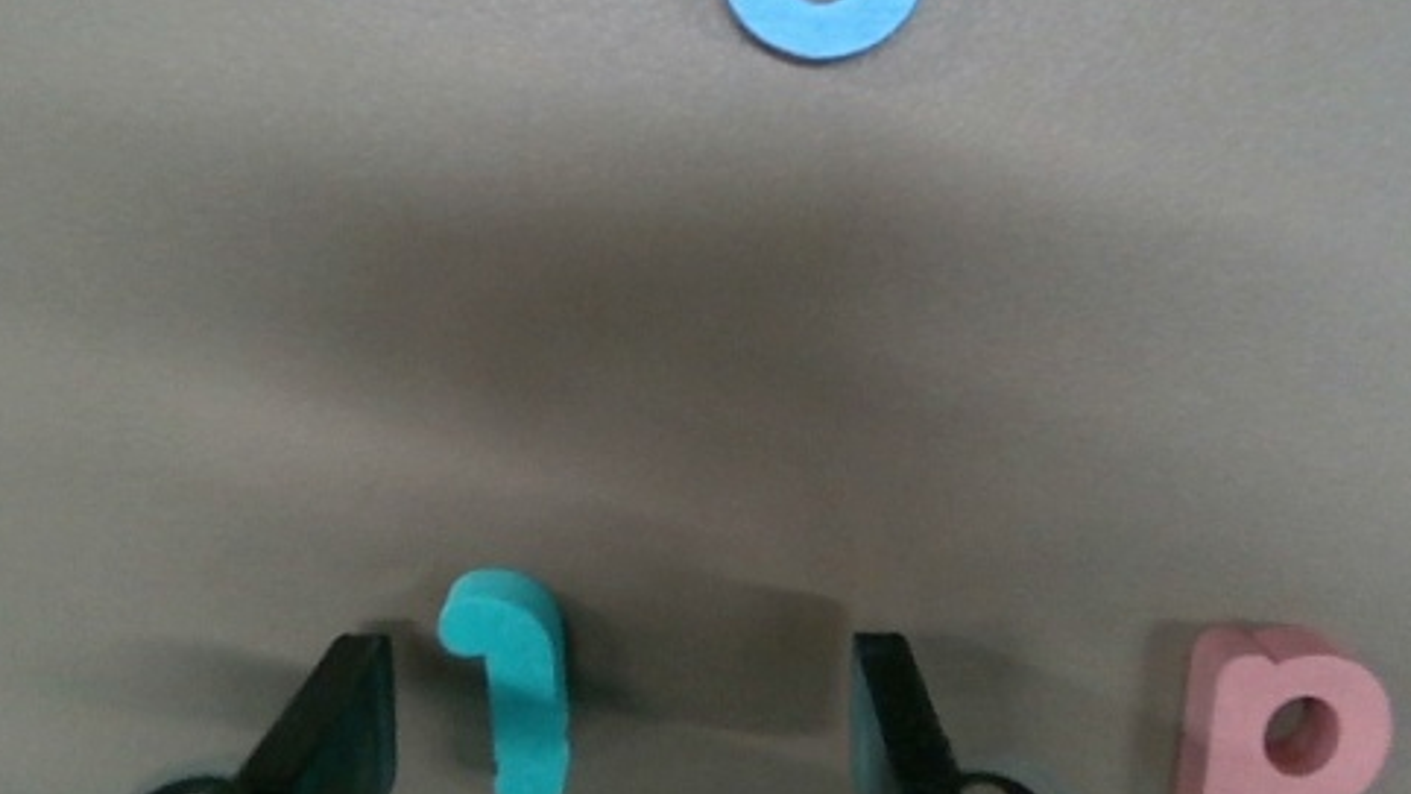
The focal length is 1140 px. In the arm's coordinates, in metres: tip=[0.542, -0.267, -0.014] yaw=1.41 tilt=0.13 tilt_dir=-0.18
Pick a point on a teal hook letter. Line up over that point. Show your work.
Teal hook letter: pixel (502, 622)
Spot straight below the gripper: (620, 685)
Gap right in the image: about -0.015 m
Gap up in the image: about 0.016 m
Image right, in the arm's axes = (cos(yaw), sin(yaw)) = (cos(1.41), sin(1.41)) = (0.160, 0.987)
Image up, in the arm's axes = (-sin(yaw), cos(yaw)) = (-0.987, 0.160)
Move = gap right * image right + gap up * image up = -0.015 * (0.160, 0.987) + 0.016 * (-0.987, 0.160) = (-0.018, -0.012) m
New position = tip + move = (0.542, -0.267) + (-0.018, -0.012) = (0.524, -0.279) m
Distance to move = sqrt((-0.018)^2 + (-0.012)^2) = 0.022 m
Lined up before moving (within 0.02 m)? 0.022 >= 0.02, so no
